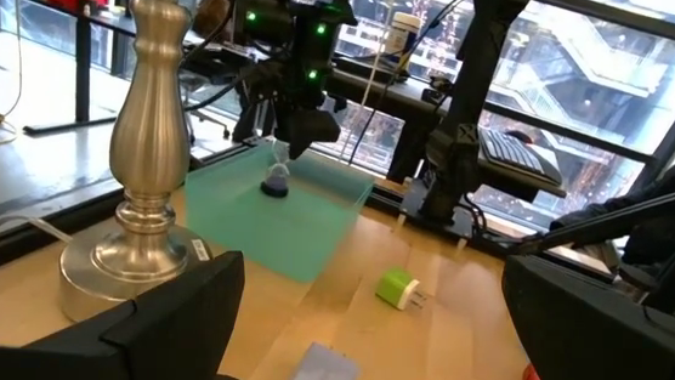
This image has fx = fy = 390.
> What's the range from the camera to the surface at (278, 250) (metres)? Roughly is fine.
0.5 m
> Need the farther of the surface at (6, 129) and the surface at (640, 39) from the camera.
the surface at (640, 39)
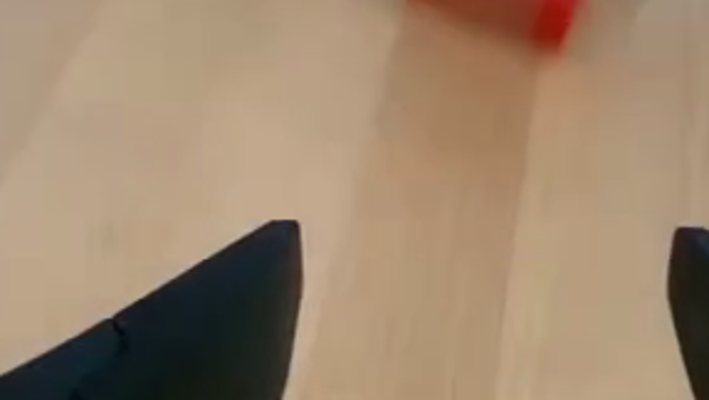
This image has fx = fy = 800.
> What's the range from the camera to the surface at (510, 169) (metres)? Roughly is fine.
0.2 m
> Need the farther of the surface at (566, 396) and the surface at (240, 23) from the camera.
the surface at (240, 23)
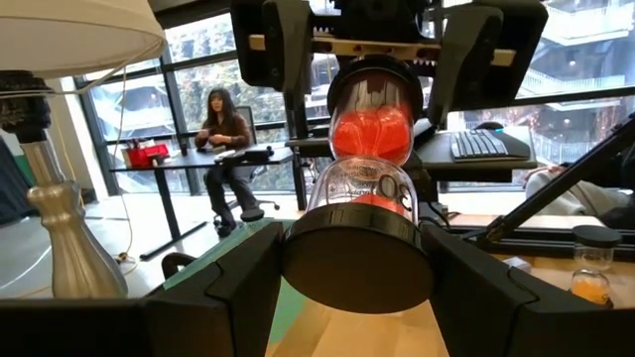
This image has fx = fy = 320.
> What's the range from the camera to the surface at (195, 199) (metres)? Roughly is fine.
4.0 m
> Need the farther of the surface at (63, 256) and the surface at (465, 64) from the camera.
the surface at (63, 256)
